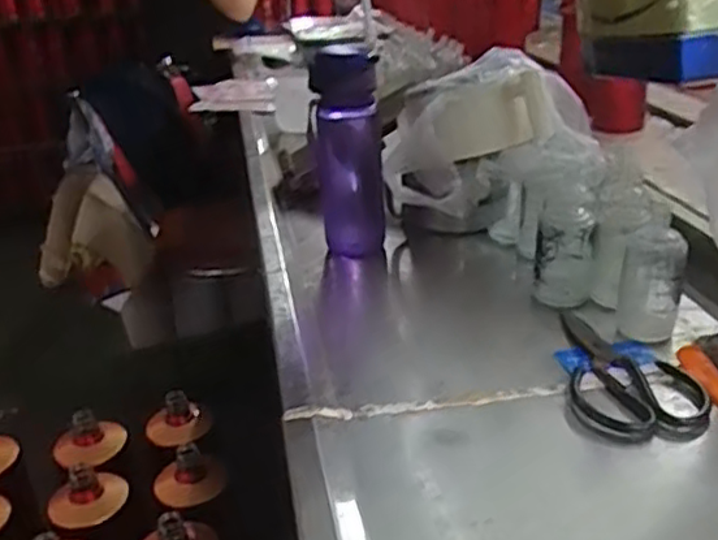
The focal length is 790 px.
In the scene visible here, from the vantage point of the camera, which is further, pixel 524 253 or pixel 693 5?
pixel 524 253

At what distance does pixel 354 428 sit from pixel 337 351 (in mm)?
213

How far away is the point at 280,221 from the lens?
101.0 cm

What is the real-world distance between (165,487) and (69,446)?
13.3cm

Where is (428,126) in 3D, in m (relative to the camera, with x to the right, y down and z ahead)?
(0.075, -0.153, 0.846)

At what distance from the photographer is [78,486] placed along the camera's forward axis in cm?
81.4

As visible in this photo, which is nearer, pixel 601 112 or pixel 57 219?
pixel 601 112

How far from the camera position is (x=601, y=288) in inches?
30.51

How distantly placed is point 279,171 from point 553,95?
1.462 feet

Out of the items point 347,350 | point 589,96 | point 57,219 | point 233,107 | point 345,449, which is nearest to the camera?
point 345,449

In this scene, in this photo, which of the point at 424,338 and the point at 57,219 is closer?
the point at 424,338

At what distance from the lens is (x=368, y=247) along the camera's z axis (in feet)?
3.09

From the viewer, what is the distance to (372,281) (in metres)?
0.90

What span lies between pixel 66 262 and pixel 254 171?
521 mm

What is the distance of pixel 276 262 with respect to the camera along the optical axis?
895 millimetres

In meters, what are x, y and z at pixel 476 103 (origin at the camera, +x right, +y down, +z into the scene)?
(0.128, -0.182, 0.860)

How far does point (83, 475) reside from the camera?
0.82m

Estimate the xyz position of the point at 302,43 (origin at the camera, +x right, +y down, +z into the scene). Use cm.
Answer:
(-16.9, -67.8, 236.6)

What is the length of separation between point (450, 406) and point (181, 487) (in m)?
0.34

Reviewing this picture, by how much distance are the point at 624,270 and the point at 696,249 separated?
0.215 ft

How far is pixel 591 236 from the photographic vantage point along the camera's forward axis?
0.79 metres

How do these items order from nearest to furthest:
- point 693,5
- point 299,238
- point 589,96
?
point 693,5, point 299,238, point 589,96

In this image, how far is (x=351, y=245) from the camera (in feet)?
3.12
